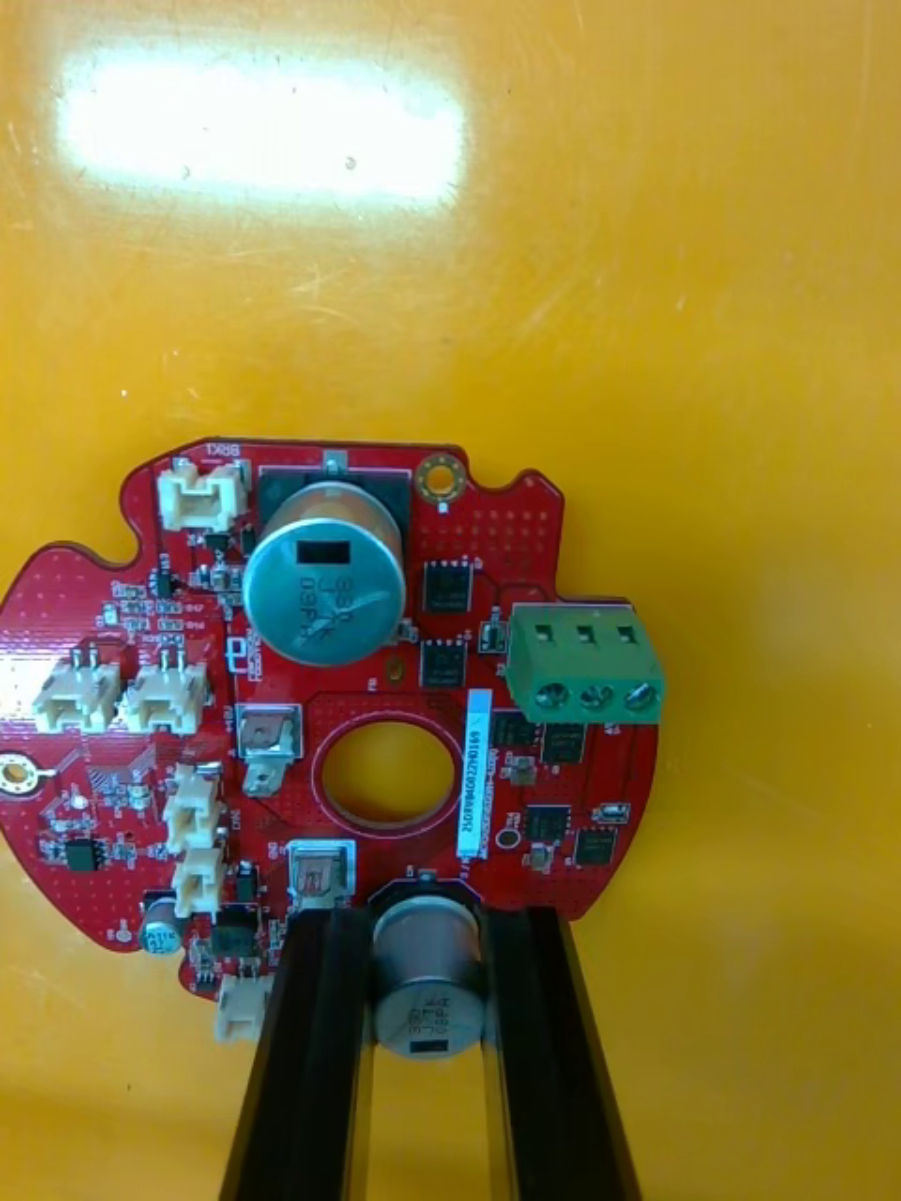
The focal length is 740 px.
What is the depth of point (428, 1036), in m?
0.096
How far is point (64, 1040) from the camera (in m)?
0.129
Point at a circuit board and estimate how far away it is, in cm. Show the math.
Pixel: (338, 714)
Edges: (219, 439), (380, 886)
Size in the image = √((380 − 219)² + (886 − 439)²) = 475 px
True size ≈ 6.8 cm
Depth = focal length × true size / size in the image = 740 × 6.8 / 475 = 10.6 cm
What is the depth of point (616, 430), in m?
0.096
